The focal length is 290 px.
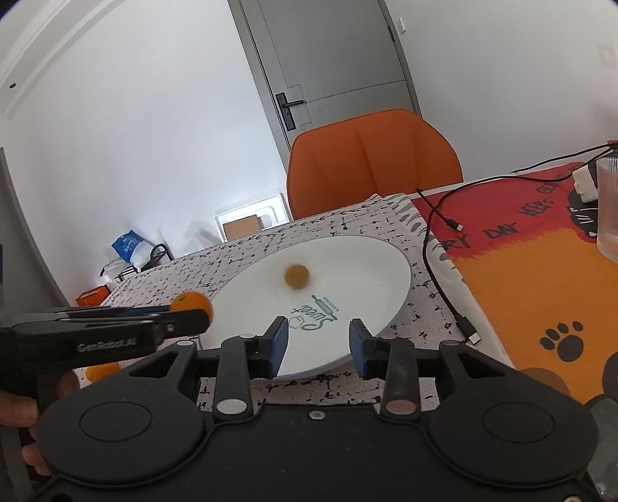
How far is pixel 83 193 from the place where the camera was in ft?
5.444

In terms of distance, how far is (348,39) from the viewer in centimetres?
130.0

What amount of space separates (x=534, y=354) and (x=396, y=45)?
1741mm

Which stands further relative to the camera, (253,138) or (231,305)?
(253,138)

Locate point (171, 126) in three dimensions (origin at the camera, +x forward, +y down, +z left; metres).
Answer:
(1.513, -0.811, 0.916)

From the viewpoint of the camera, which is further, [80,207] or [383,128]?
[80,207]

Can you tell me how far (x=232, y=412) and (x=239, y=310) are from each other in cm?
24.8

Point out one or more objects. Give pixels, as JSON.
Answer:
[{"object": "black cable", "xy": [425, 253]}]

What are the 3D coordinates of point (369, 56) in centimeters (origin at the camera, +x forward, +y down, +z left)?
(134.3, -113.3, -29.7)

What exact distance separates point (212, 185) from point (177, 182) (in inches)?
10.06

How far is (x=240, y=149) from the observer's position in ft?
5.250

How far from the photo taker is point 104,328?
0.109 meters

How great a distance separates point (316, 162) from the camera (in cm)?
72.3

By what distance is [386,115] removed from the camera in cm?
74.1

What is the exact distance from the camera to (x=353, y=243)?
317mm

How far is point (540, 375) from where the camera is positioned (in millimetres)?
142

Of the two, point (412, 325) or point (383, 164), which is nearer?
point (412, 325)

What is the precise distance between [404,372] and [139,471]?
68mm
